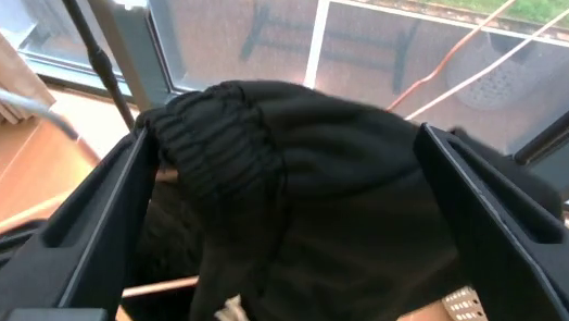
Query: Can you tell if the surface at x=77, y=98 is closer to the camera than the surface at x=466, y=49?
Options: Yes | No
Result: No
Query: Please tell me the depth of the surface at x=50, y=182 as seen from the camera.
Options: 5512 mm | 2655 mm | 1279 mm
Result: 1279 mm
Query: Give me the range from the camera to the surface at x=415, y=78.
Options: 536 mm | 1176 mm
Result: 1176 mm
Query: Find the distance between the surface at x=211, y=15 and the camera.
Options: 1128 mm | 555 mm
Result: 1128 mm
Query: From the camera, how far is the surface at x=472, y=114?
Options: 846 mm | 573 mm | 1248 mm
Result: 1248 mm
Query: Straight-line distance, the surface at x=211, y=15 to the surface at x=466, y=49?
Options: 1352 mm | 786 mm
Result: 786 mm
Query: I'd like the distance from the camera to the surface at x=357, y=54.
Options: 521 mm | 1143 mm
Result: 1143 mm
